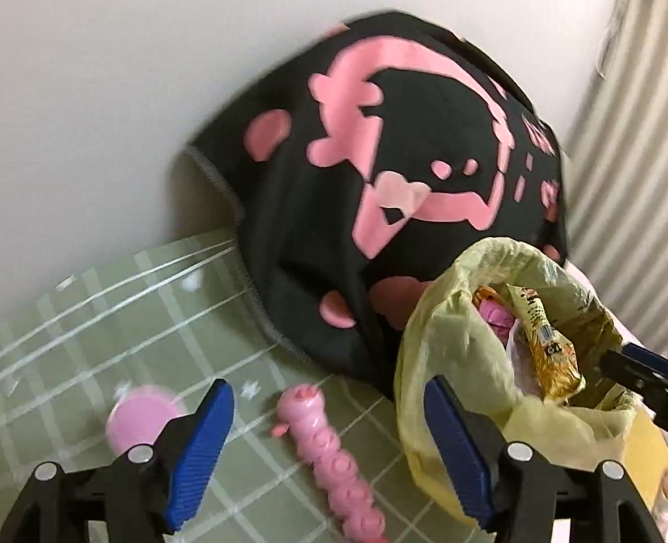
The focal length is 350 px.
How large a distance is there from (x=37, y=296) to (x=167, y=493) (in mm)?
260

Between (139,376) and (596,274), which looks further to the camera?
(596,274)

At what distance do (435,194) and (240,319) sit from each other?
219 mm

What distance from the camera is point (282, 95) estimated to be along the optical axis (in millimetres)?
238

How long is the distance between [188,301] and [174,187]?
101mm

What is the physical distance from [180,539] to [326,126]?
32.2 cm

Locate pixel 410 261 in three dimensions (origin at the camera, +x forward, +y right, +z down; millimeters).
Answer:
(373, 84, -11)

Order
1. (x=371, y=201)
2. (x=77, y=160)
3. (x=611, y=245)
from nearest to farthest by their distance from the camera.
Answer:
(x=77, y=160), (x=371, y=201), (x=611, y=245)

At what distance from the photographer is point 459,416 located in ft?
0.275

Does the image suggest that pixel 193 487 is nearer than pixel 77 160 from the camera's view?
Yes

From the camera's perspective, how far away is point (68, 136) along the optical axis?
0.175 m

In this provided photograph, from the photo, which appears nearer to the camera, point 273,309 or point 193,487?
point 193,487

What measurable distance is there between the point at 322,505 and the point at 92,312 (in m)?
0.230

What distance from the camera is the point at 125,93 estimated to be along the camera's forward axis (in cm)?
18.9

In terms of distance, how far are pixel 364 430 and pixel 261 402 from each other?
0.092 meters

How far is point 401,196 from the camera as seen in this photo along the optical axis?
307mm

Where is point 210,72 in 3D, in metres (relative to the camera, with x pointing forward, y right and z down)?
(0.227, -0.094, -0.157)

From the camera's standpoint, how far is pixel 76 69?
151 mm

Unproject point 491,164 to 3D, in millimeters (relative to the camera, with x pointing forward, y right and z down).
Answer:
(365, 184, -127)

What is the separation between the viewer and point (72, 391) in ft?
0.661

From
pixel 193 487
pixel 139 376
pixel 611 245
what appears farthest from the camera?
pixel 611 245

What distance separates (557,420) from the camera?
16.5cm

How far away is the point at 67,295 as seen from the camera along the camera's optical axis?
21.7 cm
